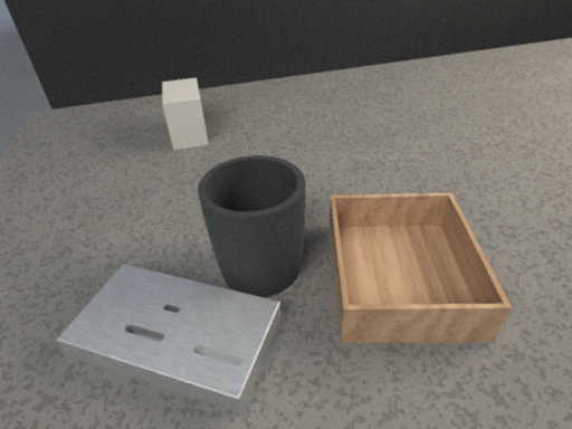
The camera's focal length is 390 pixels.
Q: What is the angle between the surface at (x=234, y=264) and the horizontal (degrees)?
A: 86
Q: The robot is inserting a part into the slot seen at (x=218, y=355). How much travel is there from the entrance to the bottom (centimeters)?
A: 0.4
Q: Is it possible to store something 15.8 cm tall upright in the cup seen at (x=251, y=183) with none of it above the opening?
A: No.
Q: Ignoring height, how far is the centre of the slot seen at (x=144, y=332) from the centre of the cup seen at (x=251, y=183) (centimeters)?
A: 9.5
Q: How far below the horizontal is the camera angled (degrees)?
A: 39
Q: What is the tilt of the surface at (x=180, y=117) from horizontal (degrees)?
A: 90
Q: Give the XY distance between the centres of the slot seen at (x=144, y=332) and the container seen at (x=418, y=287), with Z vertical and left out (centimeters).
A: 17.6
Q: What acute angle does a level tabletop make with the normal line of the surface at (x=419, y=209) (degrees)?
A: 0
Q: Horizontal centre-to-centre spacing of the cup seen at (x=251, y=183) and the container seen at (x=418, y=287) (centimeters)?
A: 10.2
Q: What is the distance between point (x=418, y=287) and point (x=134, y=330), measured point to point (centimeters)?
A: 19.0
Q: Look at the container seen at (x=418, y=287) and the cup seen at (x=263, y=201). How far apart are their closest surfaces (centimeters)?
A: 2.1
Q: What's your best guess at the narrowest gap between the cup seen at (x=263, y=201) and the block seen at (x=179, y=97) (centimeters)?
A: 17.2
